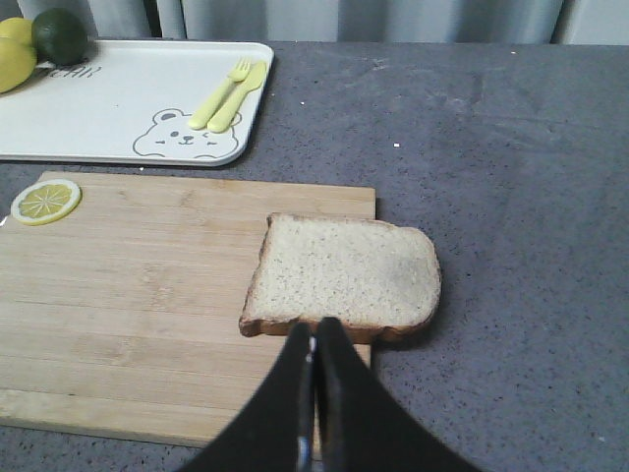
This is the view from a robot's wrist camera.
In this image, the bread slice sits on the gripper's right.
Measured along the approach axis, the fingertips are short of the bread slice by 224 millimeters.
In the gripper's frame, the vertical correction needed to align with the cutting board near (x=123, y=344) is 127 millimeters down.
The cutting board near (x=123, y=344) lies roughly 266 millimeters from the fingertips.
